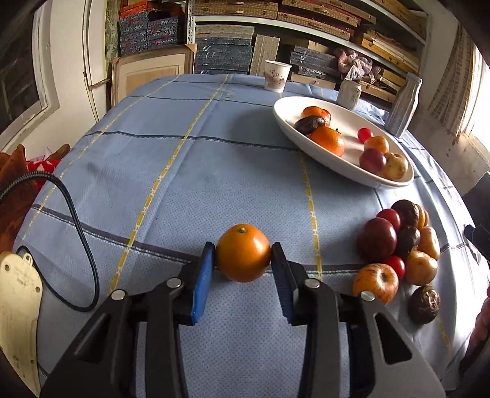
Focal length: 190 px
### Give the 3D distance separating the white oval bowl at 322,147 and the orange at 243,257. Reply in plain English.
It's about 14.4 cm.

### Which is closer: the orange at 243,257, the white oval bowl at 322,147? Reply in plain English.
The closer one is the orange.

### Can you estimate how wide the orange at 243,257 actually is? Reply in plain English.
It measures about 3.4 cm.

